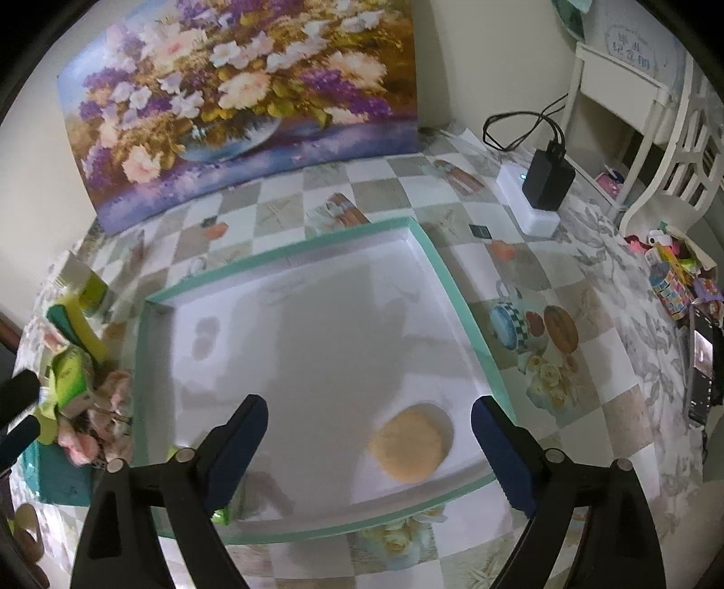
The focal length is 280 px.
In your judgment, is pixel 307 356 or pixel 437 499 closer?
pixel 437 499

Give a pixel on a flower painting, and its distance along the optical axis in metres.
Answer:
(243,99), 0.267 metres

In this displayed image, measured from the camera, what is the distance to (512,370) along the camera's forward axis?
8.19 inches

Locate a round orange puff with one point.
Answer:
[412, 446]

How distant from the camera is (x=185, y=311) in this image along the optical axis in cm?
24.9

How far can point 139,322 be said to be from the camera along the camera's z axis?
212mm

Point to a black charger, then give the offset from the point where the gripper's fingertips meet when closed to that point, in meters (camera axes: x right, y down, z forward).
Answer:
(547, 179), offset (0.195, -0.187, 0.097)

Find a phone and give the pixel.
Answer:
[703,368]

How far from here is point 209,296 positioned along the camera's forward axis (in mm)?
255

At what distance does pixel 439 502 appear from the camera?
142 millimetres

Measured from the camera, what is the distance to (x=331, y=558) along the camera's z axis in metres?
0.145

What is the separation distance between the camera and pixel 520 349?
0.712 ft

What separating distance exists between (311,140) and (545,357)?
40.0 cm

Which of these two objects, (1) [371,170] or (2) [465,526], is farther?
(1) [371,170]

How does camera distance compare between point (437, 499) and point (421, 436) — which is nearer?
point (437, 499)

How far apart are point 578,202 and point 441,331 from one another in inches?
14.09

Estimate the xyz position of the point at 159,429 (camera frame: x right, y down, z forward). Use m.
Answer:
(-0.189, 0.101, 0.188)

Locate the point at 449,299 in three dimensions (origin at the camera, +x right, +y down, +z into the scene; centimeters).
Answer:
(6.9, -1.6, 22.7)

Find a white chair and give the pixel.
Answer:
(678, 135)

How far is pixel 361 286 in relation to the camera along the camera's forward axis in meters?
0.249

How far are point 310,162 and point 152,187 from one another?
27.3 cm

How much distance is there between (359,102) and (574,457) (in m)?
0.483
